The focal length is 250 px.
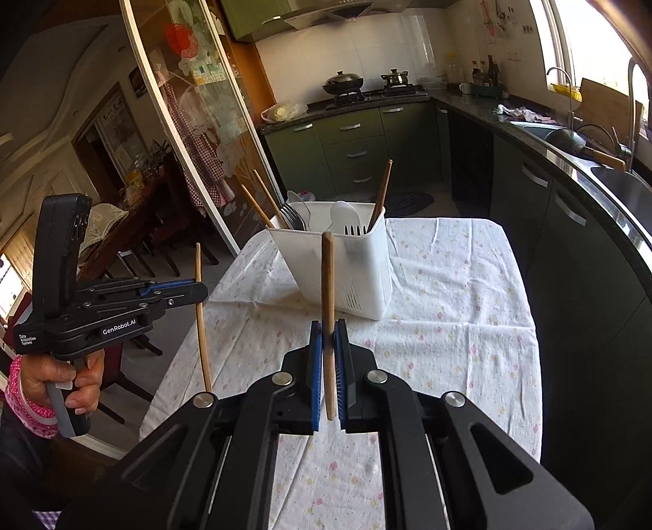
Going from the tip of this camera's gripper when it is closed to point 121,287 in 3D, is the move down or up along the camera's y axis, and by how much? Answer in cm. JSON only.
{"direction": "up", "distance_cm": 2.1}

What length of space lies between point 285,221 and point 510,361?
355 millimetres

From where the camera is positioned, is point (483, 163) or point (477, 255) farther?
point (483, 163)

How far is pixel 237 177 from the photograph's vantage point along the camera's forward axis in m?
1.395

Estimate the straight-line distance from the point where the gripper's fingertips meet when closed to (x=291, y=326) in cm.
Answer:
26.5

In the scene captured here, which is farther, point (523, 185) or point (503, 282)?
point (523, 185)

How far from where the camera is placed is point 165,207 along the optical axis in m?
2.008

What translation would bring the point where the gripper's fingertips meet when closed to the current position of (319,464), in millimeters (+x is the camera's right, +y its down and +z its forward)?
(-6, 187, 96)

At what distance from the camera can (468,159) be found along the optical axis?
1.046 metres

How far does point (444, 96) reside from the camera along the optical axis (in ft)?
4.030

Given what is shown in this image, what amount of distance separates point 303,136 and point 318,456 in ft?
6.079

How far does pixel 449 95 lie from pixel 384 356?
176.7cm

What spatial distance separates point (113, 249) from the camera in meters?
1.316

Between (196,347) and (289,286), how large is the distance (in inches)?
8.31

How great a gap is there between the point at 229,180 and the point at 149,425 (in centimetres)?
131.6

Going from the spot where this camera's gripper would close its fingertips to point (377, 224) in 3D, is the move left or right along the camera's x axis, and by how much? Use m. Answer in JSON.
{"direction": "right", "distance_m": 0.054}

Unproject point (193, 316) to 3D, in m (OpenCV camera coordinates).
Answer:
(-0.916, 0.334, 1.577)

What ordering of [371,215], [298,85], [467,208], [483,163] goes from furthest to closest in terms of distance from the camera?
[298,85]
[467,208]
[483,163]
[371,215]

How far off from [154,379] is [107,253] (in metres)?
0.915

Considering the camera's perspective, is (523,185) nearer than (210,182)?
Yes

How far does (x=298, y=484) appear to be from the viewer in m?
0.209

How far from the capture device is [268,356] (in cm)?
35.8

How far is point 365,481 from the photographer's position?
7.79 inches

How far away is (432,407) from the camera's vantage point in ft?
0.216

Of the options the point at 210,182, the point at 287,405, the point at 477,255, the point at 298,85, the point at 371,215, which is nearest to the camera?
the point at 287,405

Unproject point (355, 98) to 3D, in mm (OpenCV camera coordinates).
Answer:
(236, -1287, 1574)

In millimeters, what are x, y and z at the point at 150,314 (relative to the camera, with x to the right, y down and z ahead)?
(-123, 32, 146)
